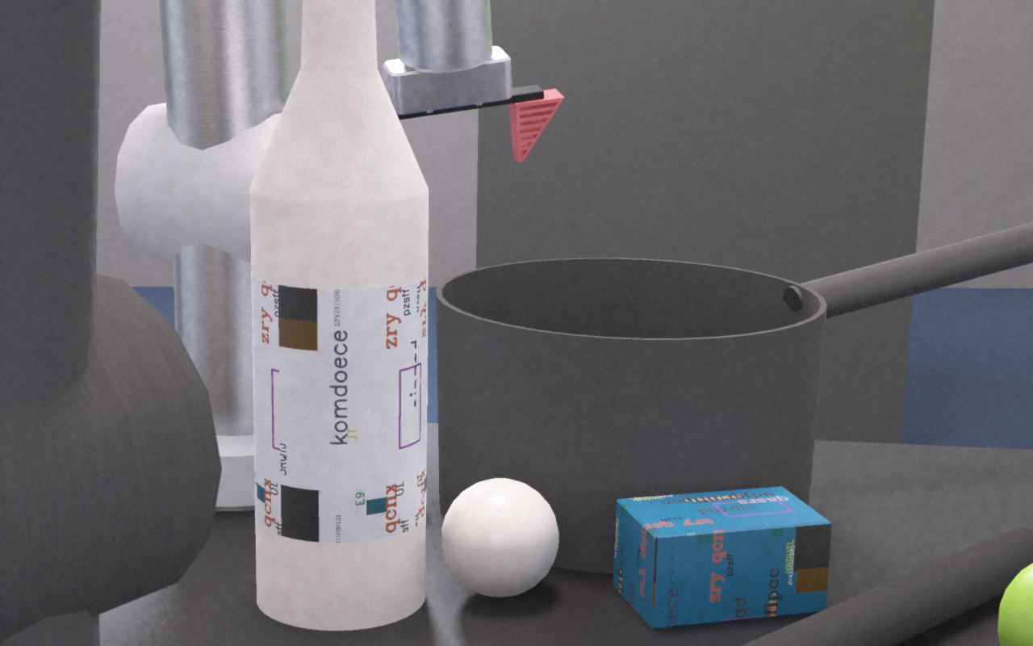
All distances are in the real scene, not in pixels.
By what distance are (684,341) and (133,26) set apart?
3689 millimetres

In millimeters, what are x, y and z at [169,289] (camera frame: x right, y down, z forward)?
(-914, -88, 4323)

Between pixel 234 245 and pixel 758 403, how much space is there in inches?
10.81

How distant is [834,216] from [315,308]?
78.41 inches

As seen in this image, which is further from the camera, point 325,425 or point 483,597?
point 483,597

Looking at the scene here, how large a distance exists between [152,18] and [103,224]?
552 mm

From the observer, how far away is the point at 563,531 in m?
0.777

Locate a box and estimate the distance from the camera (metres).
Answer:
(721, 556), 0.715 metres

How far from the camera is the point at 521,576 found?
0.725 m

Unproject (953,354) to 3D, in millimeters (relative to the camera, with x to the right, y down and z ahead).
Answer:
(1011, 74, 3794)

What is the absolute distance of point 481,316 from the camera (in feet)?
2.971

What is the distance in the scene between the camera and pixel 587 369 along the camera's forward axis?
0.754 meters

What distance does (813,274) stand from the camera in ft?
8.517

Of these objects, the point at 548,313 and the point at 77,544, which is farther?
the point at 548,313

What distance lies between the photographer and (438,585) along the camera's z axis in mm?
758

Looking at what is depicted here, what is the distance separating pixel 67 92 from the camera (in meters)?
0.404

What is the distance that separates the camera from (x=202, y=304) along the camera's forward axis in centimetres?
84.7

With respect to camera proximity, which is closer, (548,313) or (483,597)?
(483,597)
